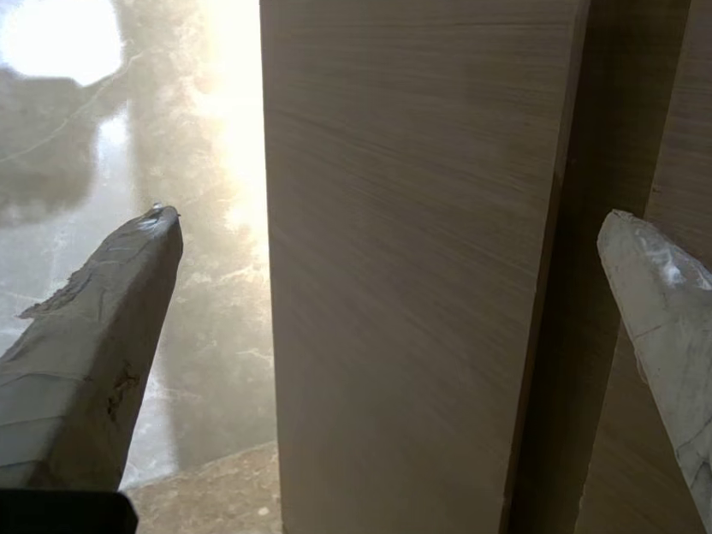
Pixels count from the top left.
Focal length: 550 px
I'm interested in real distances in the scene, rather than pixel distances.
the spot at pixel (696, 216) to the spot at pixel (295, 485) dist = 40.7 cm
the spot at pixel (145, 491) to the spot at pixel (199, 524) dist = 9.1 cm
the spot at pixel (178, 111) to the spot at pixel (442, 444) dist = 44.8 cm
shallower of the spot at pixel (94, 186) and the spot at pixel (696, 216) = The spot at pixel (696, 216)
